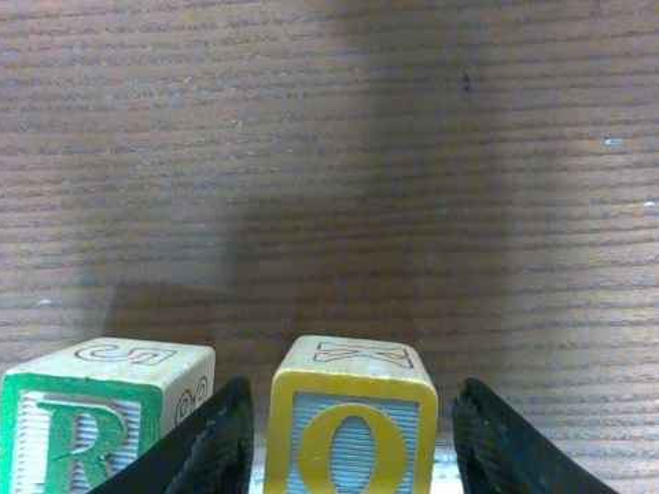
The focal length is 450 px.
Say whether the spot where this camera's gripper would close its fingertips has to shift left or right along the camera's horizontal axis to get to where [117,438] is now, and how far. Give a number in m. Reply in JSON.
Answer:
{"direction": "left", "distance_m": 0.042}

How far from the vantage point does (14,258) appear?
11.4cm

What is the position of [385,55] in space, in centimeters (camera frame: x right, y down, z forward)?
(1.4, -4.7, 10.8)

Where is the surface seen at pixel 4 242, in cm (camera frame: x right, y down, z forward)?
(-8.1, -0.1, 11.4)

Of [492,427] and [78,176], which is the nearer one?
[492,427]

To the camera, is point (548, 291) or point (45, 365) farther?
point (548, 291)

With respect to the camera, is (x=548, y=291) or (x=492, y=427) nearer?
(x=492, y=427)

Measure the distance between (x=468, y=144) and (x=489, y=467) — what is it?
73 mm

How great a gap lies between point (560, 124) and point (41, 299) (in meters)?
0.135

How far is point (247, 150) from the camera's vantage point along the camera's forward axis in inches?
4.35

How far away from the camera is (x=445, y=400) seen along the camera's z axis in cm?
10.8

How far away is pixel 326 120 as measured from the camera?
0.359 feet

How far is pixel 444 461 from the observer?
0.108 m

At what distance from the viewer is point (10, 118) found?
0.374 feet

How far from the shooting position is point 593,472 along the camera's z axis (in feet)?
0.348

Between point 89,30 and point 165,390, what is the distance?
0.090 metres

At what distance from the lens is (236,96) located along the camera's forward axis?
0.111 metres

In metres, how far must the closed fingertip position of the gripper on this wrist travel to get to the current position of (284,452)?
0.022

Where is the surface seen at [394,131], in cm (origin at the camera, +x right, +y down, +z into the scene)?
(1.6, -2.8, 10.8)

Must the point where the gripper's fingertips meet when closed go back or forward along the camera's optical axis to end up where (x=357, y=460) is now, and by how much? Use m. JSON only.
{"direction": "back", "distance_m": 0.020}

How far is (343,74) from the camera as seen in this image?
0.109m

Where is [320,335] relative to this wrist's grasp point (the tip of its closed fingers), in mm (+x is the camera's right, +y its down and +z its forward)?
(-6, -12, 14)

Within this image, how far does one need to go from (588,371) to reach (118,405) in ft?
0.342

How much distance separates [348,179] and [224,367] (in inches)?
2.18

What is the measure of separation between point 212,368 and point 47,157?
0.067 m
